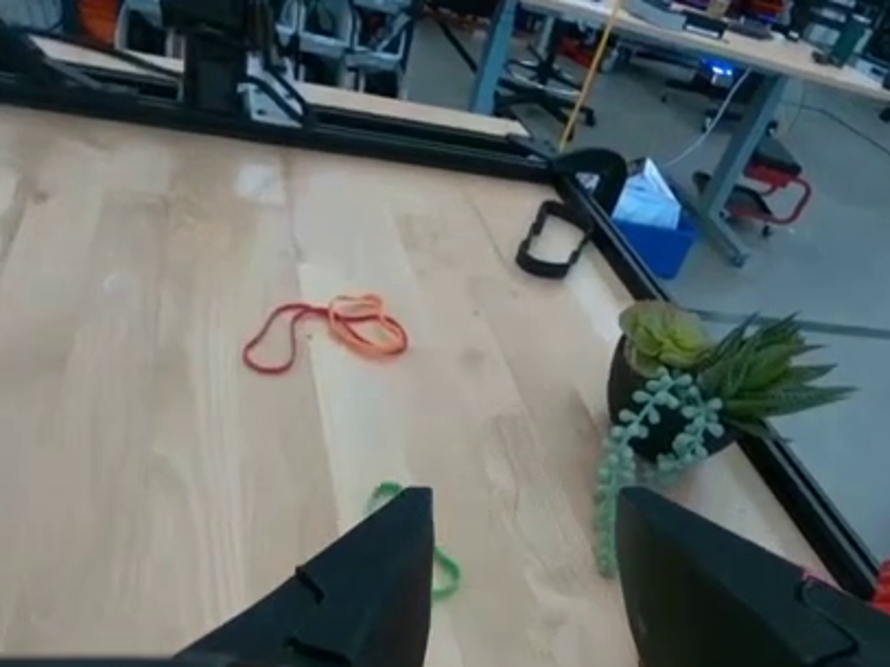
- Is the small potted plant still farther away than 10 centimetres along the line the tool tip is pointing? (Y/N)
- Y
- How far do I shift left or right to line up with the small potted plant?
- 13.3 centimetres to the right
